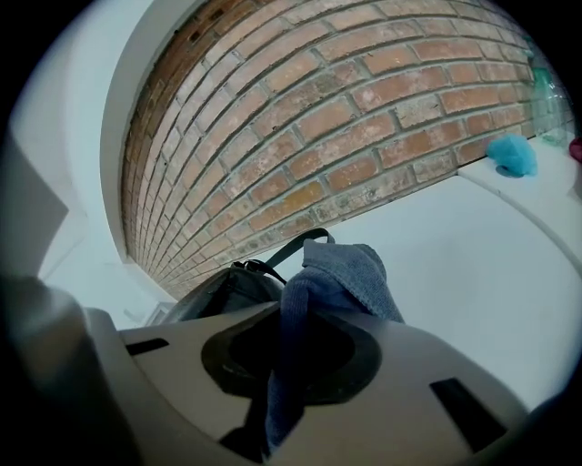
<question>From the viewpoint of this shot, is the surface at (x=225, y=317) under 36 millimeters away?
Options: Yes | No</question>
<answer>No</answer>
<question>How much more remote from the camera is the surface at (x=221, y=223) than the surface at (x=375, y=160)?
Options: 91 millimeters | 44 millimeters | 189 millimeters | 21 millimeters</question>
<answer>189 millimeters</answer>
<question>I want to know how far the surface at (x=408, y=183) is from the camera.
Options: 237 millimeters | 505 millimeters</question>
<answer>237 millimeters</answer>
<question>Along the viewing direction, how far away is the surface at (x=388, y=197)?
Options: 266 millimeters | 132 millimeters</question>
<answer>266 millimeters</answer>
